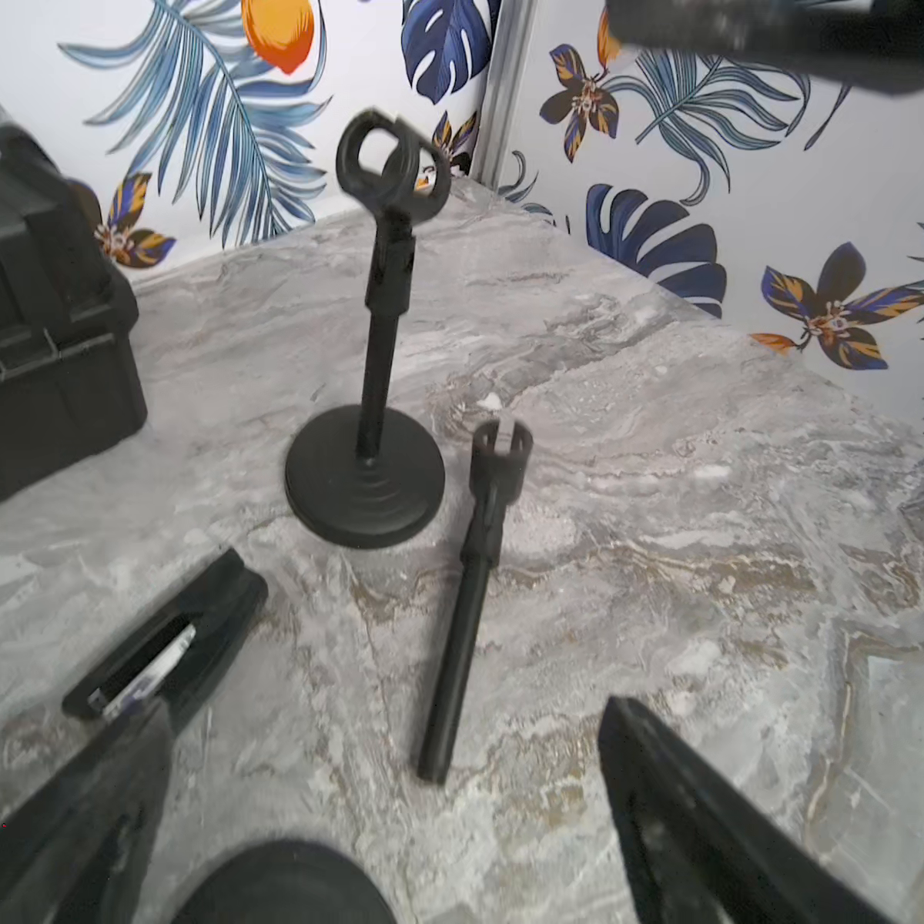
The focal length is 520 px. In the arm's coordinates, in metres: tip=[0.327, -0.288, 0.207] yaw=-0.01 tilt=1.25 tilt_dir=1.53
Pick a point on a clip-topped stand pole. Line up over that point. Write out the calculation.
Clip-topped stand pole: at (366, 476)
Where the gripper would land: (354, 874)
Offset right in the image ≈ -0.001 m
Offset up in the image ≈ 0.201 m
Image right, in the arm's axes = (cos(yaw), sin(yaw)) = (cos(-0.01), sin(-0.01)) = (1.000, -0.010)
Image up, in the arm's axes = (-sin(yaw), cos(yaw)) = (0.010, 1.000)
Move = offset right × image right + offset up × image up = -0.001 × (1.000, -0.010) + 0.201 × (0.010, 1.000) = (0.001, 0.201) m
New position = tip + move = (0.327, -0.288) + (0.001, 0.201) = (0.328, -0.087) m
Length of the move = √(0.001² + 0.201²) = 0.201 m
Already lined up (within 0.02 m)? 0.201 ≥ 0.02, so no
